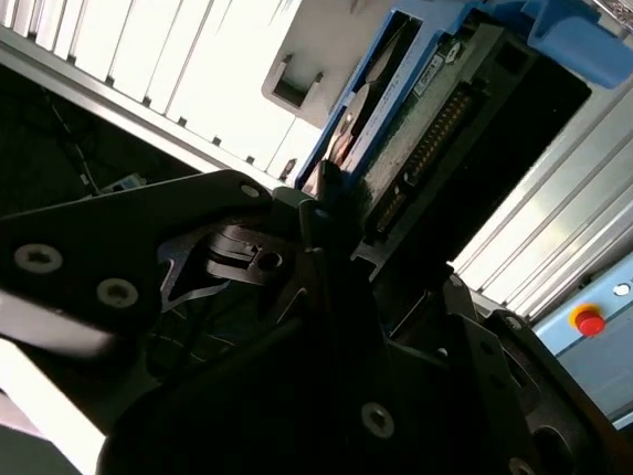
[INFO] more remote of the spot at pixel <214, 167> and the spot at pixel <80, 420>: The spot at pixel <214, 167>
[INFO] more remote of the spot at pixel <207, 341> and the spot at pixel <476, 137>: The spot at pixel <207, 341>
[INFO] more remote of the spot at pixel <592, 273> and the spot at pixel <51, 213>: The spot at pixel <592, 273>
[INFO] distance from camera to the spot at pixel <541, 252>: 51 centimeters
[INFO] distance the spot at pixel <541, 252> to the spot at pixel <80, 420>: 53 centimeters
